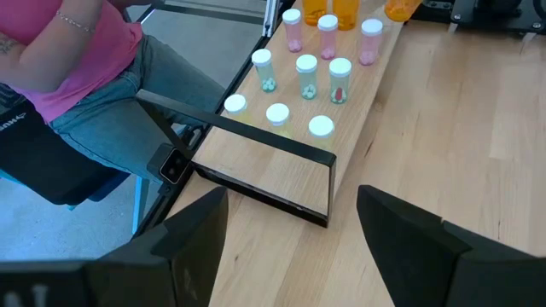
<question>Please report the distance between the lens and point [384, 131].</question>
<answer>16 in or so.</answer>
<question>Quick one: depth of point [299, 268]?</question>
<answer>I'd estimate 13 in.</answer>
<question>Along the viewing direction, how far away is point [536, 176]?</question>
<answer>The camera is 13 in from point [536, 176].</answer>
<question>Depth reading at point [461, 182]?</question>
<answer>Point [461, 182] sits about 14 in away.</answer>
